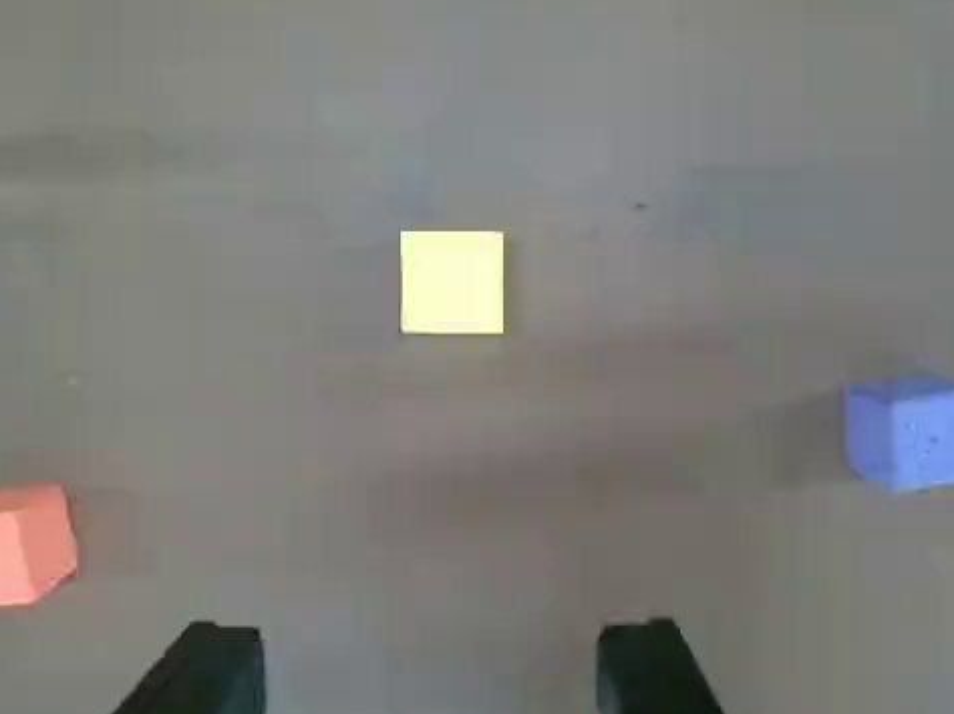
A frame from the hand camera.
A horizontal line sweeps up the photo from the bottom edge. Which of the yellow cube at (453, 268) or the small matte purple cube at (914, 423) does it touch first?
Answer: The small matte purple cube
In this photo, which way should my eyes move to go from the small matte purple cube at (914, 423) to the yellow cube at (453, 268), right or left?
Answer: Left
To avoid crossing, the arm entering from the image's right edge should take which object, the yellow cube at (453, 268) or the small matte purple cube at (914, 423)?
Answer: The small matte purple cube
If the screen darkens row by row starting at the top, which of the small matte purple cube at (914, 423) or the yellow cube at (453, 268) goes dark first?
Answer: The yellow cube
